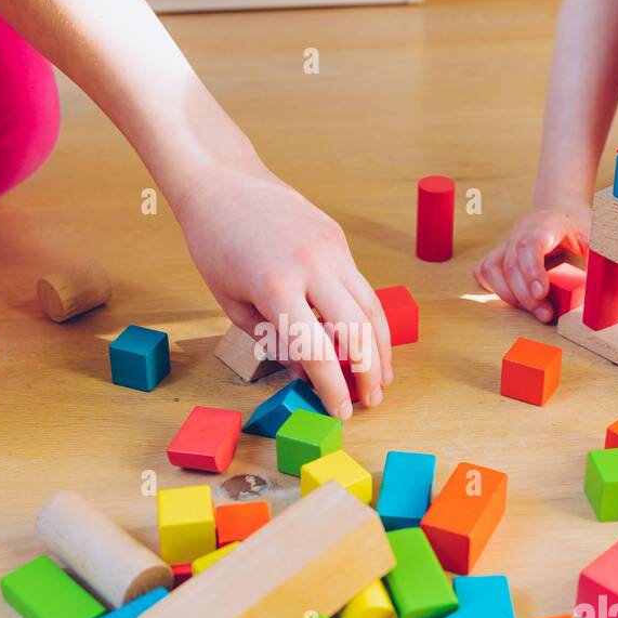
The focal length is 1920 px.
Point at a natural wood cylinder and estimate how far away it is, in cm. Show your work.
Pixel: (97, 550)
Edges: (41, 507), (170, 587)
Apparent size = sqrt((170 - 41)^2 + (587 - 507)^2) = 152 px
Actual size: about 6.4 cm
Depth = focal length * actual size / apparent size = 1920 * 6.4 / 152 = 80.8 cm
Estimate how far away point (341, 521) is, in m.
0.774
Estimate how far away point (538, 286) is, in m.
1.003
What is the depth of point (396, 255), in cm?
108.3
